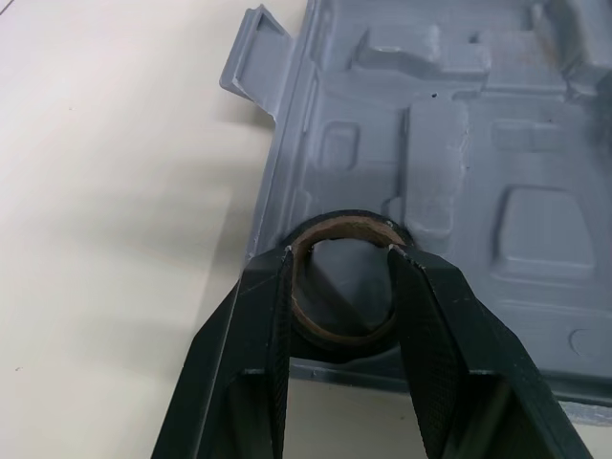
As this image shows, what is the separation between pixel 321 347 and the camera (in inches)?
3.77

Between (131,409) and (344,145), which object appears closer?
(131,409)

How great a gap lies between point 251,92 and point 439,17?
3.96 inches

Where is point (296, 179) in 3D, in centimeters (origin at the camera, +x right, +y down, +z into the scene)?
(-0.3, -1.6, 12.5)

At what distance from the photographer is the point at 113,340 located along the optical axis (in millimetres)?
115

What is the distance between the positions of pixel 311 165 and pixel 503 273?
0.068 metres

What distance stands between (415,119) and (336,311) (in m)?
0.073

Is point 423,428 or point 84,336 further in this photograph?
point 84,336

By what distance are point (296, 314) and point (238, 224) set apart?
4.3 centimetres

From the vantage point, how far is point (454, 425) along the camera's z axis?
0.200 ft

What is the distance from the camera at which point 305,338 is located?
9.7 cm

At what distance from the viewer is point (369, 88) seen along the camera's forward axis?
0.474ft

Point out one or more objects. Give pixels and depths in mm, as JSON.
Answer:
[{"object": "tape roll", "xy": [332, 337], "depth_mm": 97}]

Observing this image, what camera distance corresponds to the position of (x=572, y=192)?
4.54 inches

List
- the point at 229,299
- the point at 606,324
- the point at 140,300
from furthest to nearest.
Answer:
the point at 140,300 → the point at 606,324 → the point at 229,299

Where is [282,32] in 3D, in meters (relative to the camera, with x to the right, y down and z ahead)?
(-0.009, -0.073, 0.141)

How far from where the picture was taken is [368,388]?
0.088 meters

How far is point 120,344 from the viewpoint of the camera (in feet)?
0.373
